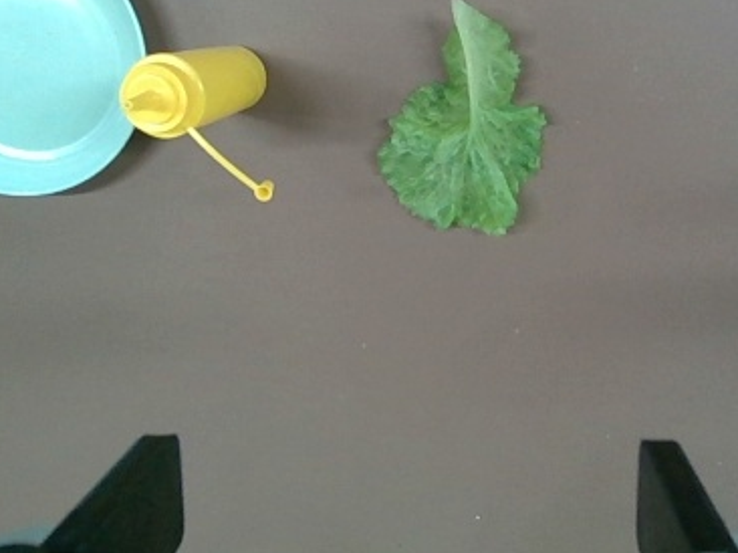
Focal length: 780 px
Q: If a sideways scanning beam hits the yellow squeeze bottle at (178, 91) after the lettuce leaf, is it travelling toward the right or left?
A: left
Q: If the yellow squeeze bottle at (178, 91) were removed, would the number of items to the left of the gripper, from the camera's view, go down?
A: yes
